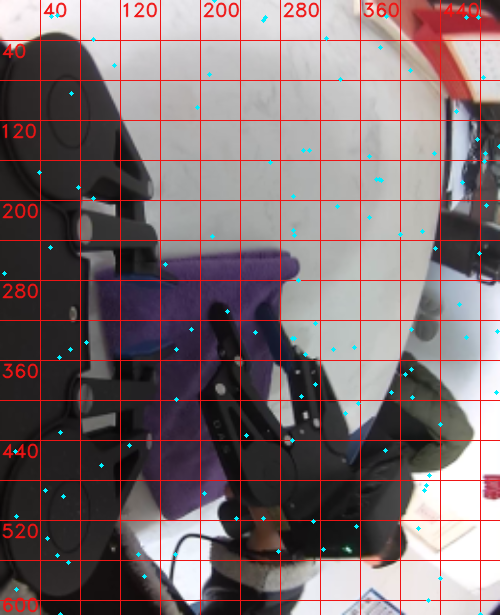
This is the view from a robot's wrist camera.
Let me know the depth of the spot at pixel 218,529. about 44.5 cm
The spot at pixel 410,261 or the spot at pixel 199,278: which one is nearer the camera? the spot at pixel 199,278
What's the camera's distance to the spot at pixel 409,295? about 45.4 cm
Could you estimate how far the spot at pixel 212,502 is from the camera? about 37.7 cm
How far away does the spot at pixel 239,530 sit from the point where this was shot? about 19.2 cm
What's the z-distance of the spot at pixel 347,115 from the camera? about 21.7 cm
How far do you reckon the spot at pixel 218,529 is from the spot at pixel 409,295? about 57.5 cm
